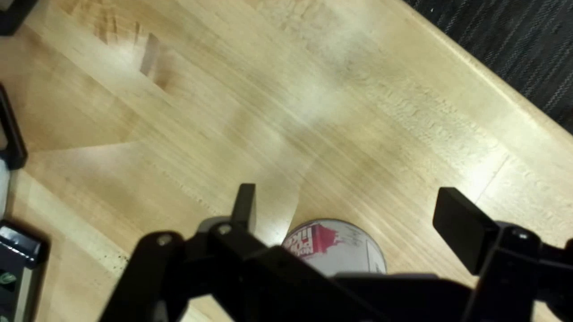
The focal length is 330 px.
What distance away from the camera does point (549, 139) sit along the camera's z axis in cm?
18.2

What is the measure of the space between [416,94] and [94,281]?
293 mm

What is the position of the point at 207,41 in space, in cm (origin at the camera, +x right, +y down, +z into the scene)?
(-5.1, -7.6, 20.9)

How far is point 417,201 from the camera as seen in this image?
8.10 inches

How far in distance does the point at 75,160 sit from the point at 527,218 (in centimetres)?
31.3

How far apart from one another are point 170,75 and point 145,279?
162mm

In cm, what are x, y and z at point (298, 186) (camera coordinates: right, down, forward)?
(0.8, 1.7, 22.0)

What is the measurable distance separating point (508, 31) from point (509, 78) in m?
0.142

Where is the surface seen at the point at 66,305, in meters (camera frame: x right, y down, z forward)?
(-0.199, 0.130, 0.296)

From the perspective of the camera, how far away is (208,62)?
8.37 inches

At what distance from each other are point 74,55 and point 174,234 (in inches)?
7.59

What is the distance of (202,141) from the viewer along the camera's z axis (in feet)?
0.747

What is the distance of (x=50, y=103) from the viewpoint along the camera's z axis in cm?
24.6

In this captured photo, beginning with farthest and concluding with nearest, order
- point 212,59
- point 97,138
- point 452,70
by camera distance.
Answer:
point 97,138 → point 212,59 → point 452,70

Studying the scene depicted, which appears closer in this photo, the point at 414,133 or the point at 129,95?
the point at 414,133

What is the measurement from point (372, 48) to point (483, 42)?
104.5cm

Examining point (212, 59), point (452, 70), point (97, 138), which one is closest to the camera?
point (452, 70)

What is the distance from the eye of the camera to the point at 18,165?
0.860 ft

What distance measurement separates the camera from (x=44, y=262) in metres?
0.285

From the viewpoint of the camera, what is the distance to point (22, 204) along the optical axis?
0.909 feet

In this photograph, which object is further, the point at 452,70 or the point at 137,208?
the point at 137,208

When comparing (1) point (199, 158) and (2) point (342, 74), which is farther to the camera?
(1) point (199, 158)

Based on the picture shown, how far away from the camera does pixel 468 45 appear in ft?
3.375
